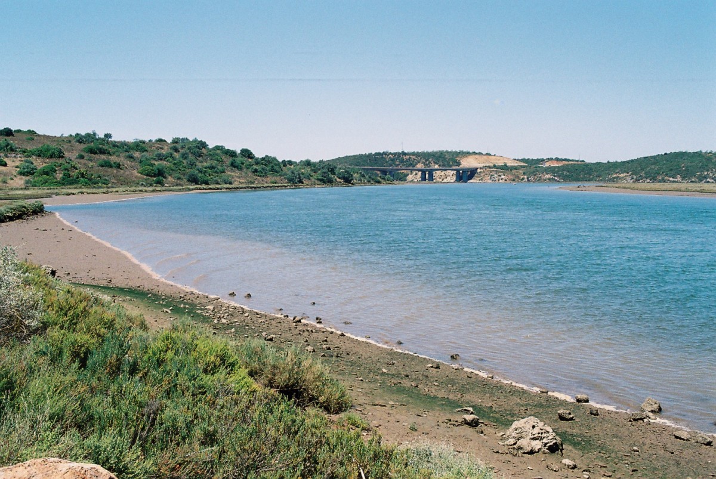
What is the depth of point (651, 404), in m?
8.172
